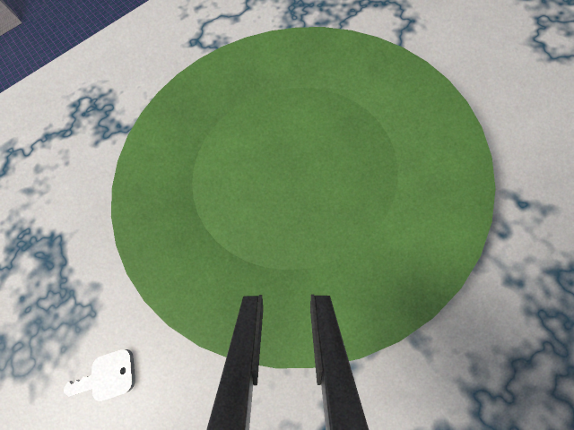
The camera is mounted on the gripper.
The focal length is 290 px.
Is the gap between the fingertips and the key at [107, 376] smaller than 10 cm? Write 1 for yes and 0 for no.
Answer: 0
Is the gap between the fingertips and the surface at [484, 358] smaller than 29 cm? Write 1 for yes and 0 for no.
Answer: 1
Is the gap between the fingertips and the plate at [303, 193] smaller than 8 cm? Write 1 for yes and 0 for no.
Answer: 0
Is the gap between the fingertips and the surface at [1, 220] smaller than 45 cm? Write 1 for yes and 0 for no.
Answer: 1
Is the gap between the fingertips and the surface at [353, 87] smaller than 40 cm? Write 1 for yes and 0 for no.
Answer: 1
